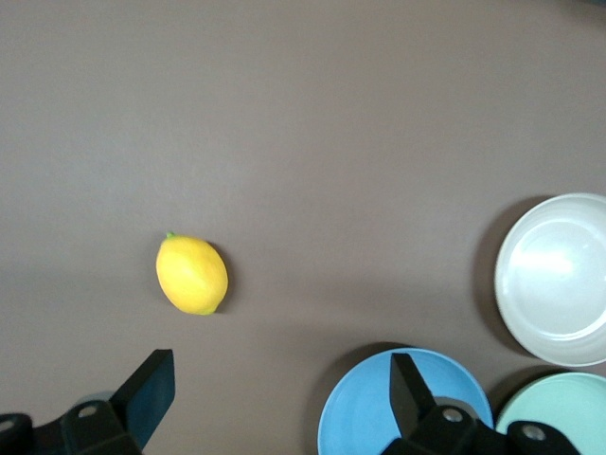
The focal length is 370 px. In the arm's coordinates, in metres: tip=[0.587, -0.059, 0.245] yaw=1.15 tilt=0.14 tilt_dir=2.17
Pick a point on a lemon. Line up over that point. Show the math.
Lemon: pixel (190, 267)
Going straight down, the gripper lands at: (281, 292)
Error right in the picture ≈ -0.080 m
Error up in the picture ≈ 0.037 m
Picture right, in the arm's axes = (cos(yaw), sin(yaw)) = (cos(1.15), sin(1.15)) = (0.408, 0.913)
Picture up, in the arm's axes = (-sin(yaw), cos(yaw)) = (-0.913, 0.408)
Move = error right * picture right + error up * picture up = -0.080 * (0.408, 0.913) + 0.037 * (-0.913, 0.408) = (-0.066, -0.058) m
Goal = tip + move = (0.587, -0.059) + (-0.066, -0.058) = (0.521, -0.117) m
Length of the move = sqrt((-0.066)^2 + (-0.058)^2) = 0.088 m
Lined up already (within 0.02 m)? 0.088 >= 0.02, so no
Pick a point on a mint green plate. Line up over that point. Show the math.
Mint green plate: pixel (566, 402)
Going straight down, the gripper lands at: (281, 292)
Error right in the picture ≈ 0.334 m
Error up in the picture ≈ -0.140 m
Picture right, in the arm's axes = (cos(yaw), sin(yaw)) = (cos(1.15), sin(1.15)) = (0.408, 0.913)
Picture up, in the arm's axes = (-sin(yaw), cos(yaw)) = (-0.913, 0.408)
Move = error right * picture right + error up * picture up = 0.334 * (0.408, 0.913) + (-0.140) * (-0.913, 0.408) = (0.264, 0.248) m
Goal = tip + move = (0.587, -0.059) + (0.264, 0.248) = (0.851, 0.189) m
Length of the move = sqrt(0.264^2 + 0.248^2) = 0.362 m
Lined up already (within 0.02 m)? 0.362 >= 0.02, so no
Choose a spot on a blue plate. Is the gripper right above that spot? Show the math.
Blue plate: pixel (356, 421)
Going straight down, the gripper lands at: (281, 292)
Error right in the picture ≈ 0.082 m
Error up in the picture ≈ -0.149 m
Picture right, in the arm's axes = (cos(yaw), sin(yaw)) = (cos(1.15), sin(1.15)) = (0.408, 0.913)
Picture up, in the arm's axes = (-sin(yaw), cos(yaw)) = (-0.913, 0.408)
Move = error right * picture right + error up * picture up = 0.082 * (0.408, 0.913) + (-0.149) * (-0.913, 0.408) = (0.169, 0.014) m
Goal = tip + move = (0.587, -0.059) + (0.169, 0.014) = (0.756, -0.045) m
Length of the move = sqrt(0.169^2 + 0.014^2) = 0.170 m
Lined up (within 0.02 m)? 0.170 >= 0.02, so no
